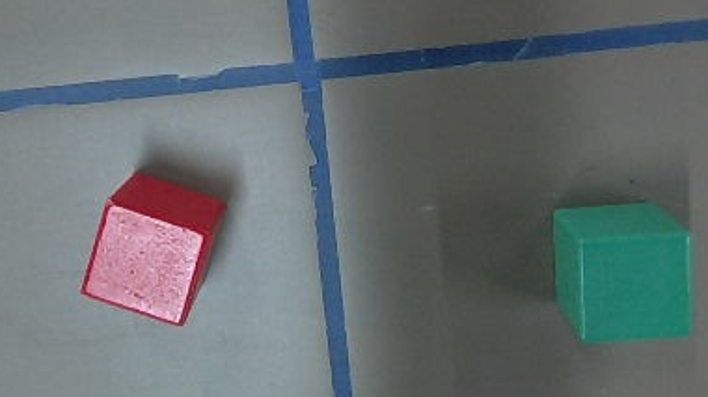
Judging by the image, how wide do you think the red block is? Give it in inches.
1.9 inches.
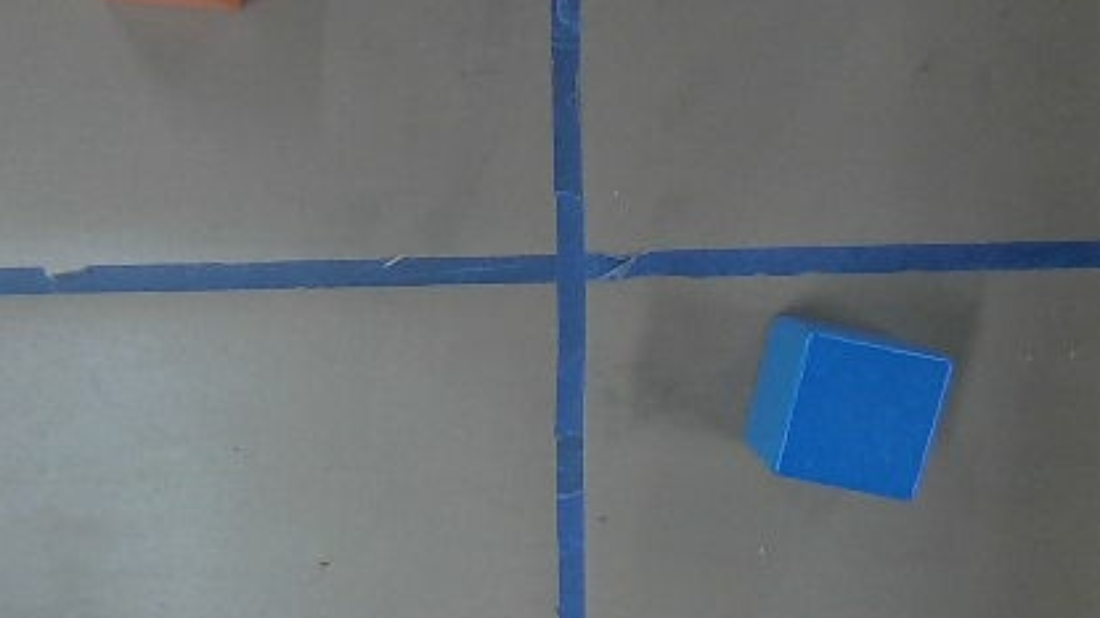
Judging by the image, how wide do you think the blue block is? Give it in inches.
2.4 inches.
